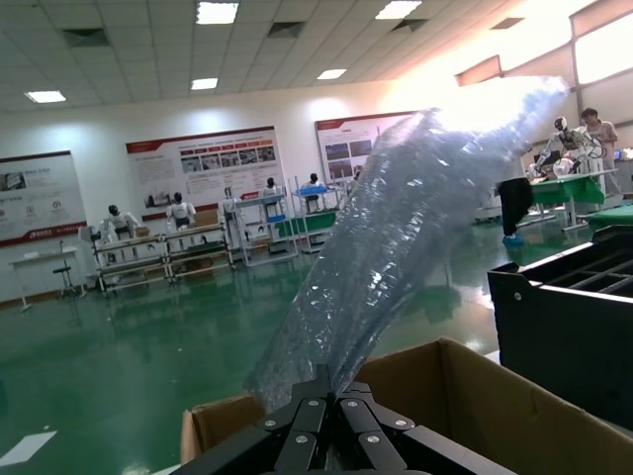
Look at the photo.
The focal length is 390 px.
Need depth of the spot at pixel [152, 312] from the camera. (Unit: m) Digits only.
4.406
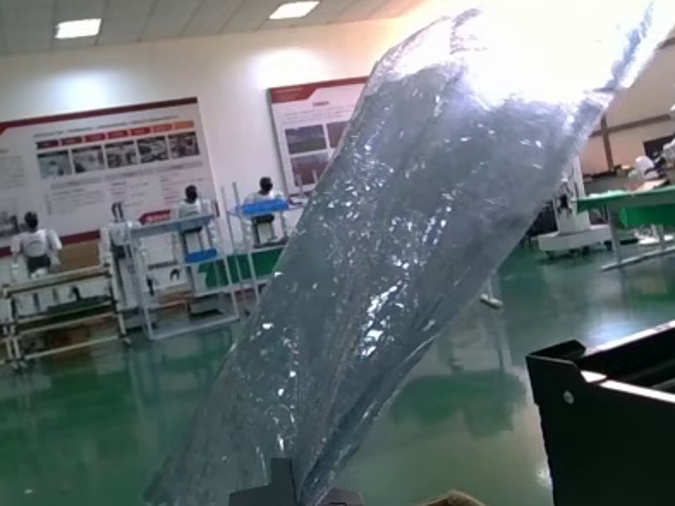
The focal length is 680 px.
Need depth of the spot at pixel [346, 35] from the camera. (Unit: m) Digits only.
8.405
